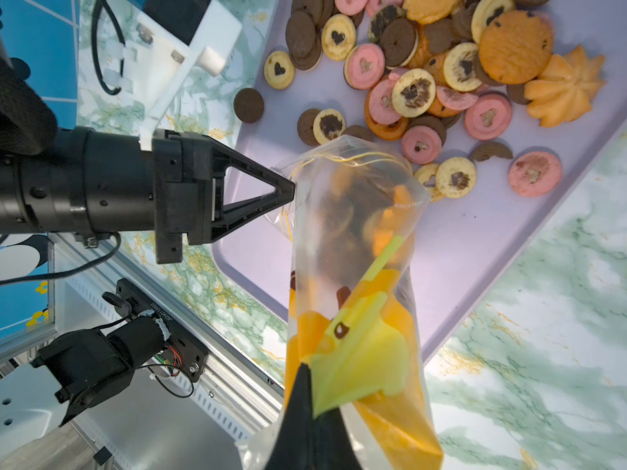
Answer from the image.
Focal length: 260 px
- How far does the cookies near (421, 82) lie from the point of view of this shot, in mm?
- Estimated at 193 mm.
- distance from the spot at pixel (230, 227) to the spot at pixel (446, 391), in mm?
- Approximately 253 mm.
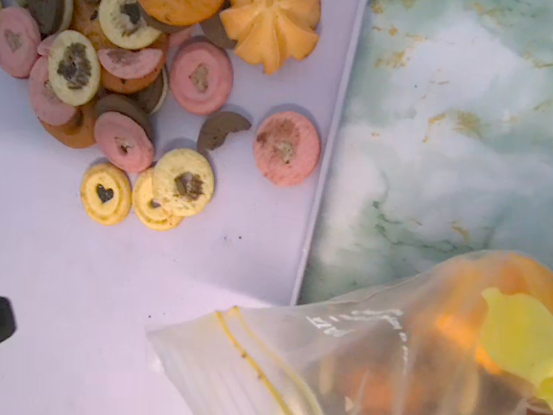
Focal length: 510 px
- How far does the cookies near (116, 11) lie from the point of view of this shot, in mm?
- Estimated at 233 mm.
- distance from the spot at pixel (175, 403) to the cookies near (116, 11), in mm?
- Approximately 182 mm.
